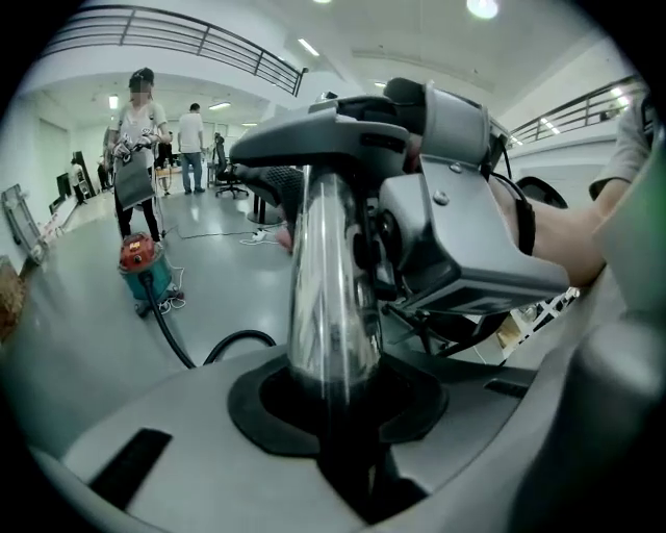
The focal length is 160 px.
Please determine how far apart the spot at pixel x=269, y=209 and the spot at pixel x=269, y=297 are. (Unit: meters) Digits only. -> 1.96
Could you figure out which of the spot at pixel x=231, y=282 and the spot at pixel x=224, y=229 is farther away? -> spot at pixel x=224, y=229
Find the distance between the spot at pixel x=241, y=280 and the camera. (Unit: meters) Digits only. -> 1.19
Is the gap between the camera and the spot at pixel x=269, y=297 smaller than 0.5 metres? -> No.
Next, the distance between the spot at pixel x=224, y=229 and the spot at pixel x=392, y=314. (Unit: meters) Digits only. -> 2.13
How far is the spot at pixel x=392, y=314 from me, looking through this camera? (Unit: meters) Digits only. -> 1.31
Tell me whether the spot at pixel x=248, y=226 is closer to the camera than the spot at pixel x=269, y=209. -> Yes.
In the actual world, the spot at pixel x=248, y=226 is how far from the spot at pixel x=241, y=280? (Unit: meters) Digits only. -> 1.06
